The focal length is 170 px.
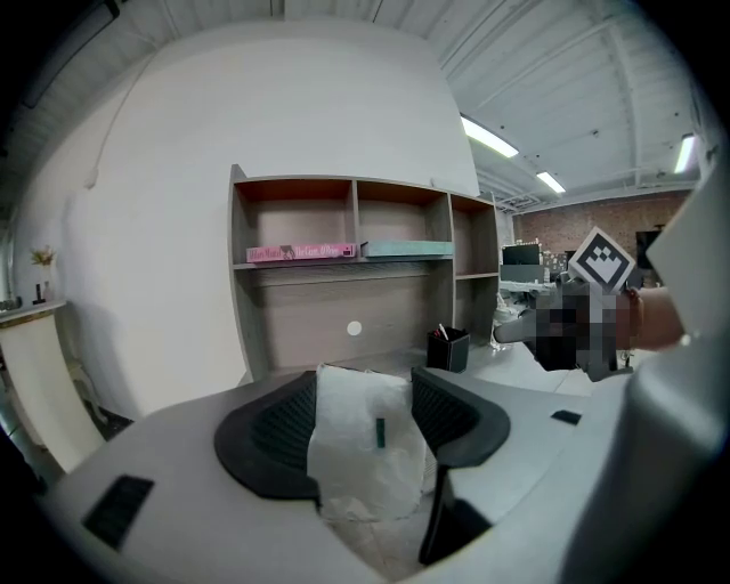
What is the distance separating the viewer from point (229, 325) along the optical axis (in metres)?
0.461

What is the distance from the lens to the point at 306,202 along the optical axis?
0.492m

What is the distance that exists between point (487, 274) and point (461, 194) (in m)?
0.302

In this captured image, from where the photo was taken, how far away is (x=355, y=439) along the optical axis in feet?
0.235

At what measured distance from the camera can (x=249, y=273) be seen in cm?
43.0

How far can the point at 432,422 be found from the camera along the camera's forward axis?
0.223 ft

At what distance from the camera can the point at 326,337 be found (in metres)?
0.550

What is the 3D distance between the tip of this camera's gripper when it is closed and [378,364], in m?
0.474

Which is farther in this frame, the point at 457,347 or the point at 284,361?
the point at 284,361

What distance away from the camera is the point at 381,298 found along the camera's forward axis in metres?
0.588

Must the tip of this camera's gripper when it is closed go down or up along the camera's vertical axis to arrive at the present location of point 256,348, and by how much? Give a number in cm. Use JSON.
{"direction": "down", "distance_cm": 11.7}

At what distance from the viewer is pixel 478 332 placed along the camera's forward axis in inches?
27.04

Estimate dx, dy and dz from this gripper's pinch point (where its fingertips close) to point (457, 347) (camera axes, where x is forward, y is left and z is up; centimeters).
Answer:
(30.4, -24.2, -10.4)

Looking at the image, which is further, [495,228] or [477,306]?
[477,306]

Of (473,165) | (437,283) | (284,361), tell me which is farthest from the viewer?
(473,165)

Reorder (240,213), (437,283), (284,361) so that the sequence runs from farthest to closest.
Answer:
(437,283) > (284,361) > (240,213)

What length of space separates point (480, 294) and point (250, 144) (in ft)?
3.484

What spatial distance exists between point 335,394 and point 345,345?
0.509 m

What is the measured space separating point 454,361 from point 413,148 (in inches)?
30.75

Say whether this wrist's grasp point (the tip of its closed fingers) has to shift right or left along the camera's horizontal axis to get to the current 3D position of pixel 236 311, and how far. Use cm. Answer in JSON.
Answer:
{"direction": "left", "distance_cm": 30.7}

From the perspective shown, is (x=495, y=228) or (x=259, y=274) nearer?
(x=259, y=274)

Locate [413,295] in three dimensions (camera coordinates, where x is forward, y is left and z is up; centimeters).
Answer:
(62.2, -18.1, -2.7)

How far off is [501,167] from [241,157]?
397.5 cm

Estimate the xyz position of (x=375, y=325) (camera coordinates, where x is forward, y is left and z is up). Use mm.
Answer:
(593, -40, -130)

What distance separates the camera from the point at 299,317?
20.46 inches

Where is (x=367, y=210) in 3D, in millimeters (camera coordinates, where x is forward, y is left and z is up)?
(547, -12, 262)

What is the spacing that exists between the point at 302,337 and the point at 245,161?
61.5 centimetres
